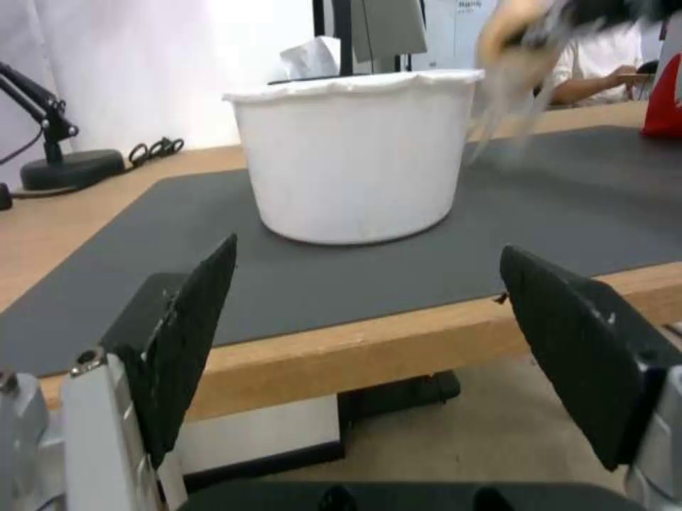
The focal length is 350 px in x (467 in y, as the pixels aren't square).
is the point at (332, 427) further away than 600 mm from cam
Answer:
yes
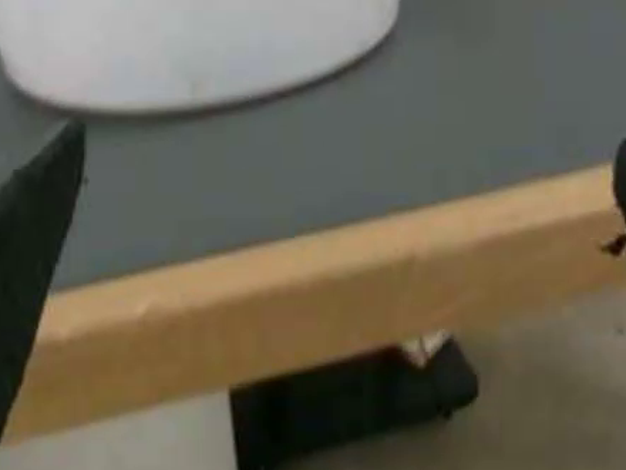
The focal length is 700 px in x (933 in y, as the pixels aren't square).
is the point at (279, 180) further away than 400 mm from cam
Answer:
no
